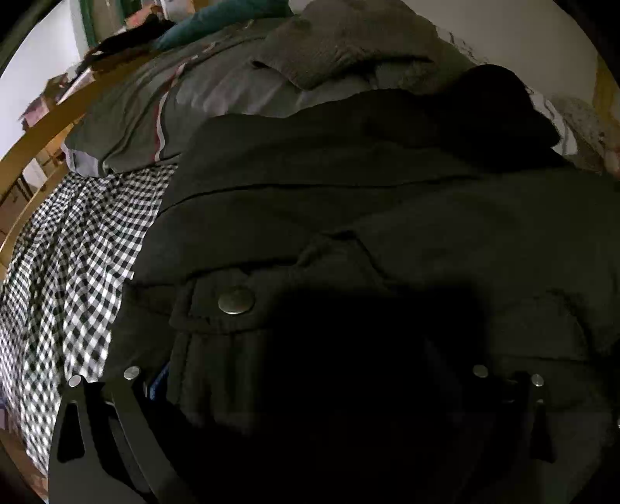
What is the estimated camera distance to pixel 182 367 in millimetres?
69

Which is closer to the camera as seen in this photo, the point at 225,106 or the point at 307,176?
the point at 307,176

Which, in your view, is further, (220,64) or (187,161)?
(220,64)

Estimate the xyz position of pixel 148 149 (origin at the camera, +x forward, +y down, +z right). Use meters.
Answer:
(0.276, -0.168, -0.240)

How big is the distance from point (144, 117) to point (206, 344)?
387 mm

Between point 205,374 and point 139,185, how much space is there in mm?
317

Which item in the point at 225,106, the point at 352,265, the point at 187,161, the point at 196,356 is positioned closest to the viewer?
the point at 196,356

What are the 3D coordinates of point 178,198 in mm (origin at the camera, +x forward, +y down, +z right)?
(120, -35, -74)

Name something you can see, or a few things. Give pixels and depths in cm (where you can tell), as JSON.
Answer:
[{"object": "metal snap", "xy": [236, 300]}, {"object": "checked bedsheet", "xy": [77, 248]}, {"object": "wooden bed rail", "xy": [50, 128]}, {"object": "large dark olive jacket", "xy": [368, 217]}, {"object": "pillow", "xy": [348, 42]}, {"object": "grey blanket", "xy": [217, 93], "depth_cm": 23.5}]

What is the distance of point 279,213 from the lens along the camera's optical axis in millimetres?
112

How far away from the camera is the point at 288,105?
227 mm

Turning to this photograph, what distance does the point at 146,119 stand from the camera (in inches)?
10.39

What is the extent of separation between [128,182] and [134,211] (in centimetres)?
10.0

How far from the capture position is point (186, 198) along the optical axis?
11.8 centimetres

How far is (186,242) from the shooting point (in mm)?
107

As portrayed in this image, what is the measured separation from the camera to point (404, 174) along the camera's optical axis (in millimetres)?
119

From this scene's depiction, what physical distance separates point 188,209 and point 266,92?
0.640ft

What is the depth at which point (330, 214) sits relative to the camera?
4.46 inches
